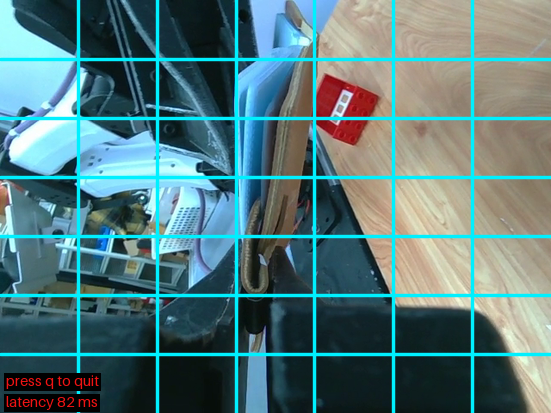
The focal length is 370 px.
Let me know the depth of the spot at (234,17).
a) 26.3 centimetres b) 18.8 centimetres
b) 18.8 centimetres

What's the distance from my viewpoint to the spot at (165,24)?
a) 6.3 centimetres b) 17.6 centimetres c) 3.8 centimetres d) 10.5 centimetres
b) 17.6 centimetres

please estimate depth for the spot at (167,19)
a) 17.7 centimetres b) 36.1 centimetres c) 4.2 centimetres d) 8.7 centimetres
a) 17.7 centimetres

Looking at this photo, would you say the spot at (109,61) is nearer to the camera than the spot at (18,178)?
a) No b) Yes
b) Yes

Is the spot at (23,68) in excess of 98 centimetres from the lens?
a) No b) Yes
a) No

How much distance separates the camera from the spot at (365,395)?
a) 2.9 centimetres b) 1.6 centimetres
a) 2.9 centimetres

